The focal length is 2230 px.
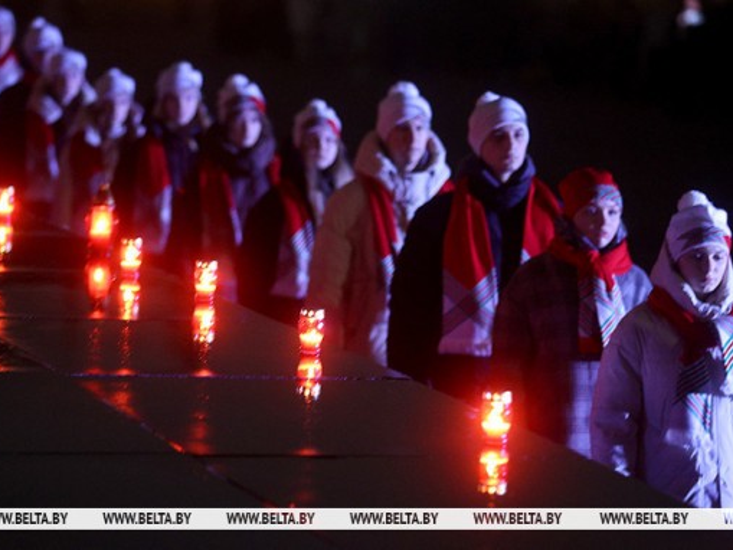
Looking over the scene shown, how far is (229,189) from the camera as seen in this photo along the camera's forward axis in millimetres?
14309

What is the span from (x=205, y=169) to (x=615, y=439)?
6419 mm

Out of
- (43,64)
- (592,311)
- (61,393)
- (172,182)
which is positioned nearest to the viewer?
(61,393)

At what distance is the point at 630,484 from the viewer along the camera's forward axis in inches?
266

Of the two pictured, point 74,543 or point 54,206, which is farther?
point 54,206

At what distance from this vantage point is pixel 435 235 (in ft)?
35.3

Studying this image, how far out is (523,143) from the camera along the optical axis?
35.7ft

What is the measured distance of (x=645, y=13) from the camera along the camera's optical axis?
2635 centimetres

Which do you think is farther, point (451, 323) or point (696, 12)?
point (696, 12)

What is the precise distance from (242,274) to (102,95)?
4255 millimetres

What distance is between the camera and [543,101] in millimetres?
27458

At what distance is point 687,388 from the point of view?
8394 mm

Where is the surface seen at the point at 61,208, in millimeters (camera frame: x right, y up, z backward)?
(-2399, 526, -17513)

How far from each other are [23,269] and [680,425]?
4.44 m

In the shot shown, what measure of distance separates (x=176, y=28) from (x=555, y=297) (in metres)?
31.9

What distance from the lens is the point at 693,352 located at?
27.5 feet

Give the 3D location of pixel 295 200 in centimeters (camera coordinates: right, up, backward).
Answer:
(-42, 44, -1339)

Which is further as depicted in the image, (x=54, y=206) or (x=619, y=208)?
(x=54, y=206)

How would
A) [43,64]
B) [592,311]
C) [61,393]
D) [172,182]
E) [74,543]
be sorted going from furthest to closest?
1. [43,64]
2. [172,182]
3. [592,311]
4. [61,393]
5. [74,543]

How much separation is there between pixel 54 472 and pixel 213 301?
403cm

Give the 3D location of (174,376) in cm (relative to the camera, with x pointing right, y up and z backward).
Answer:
(-72, -38, -838)

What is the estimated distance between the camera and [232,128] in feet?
47.3

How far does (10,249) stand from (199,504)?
6.52m
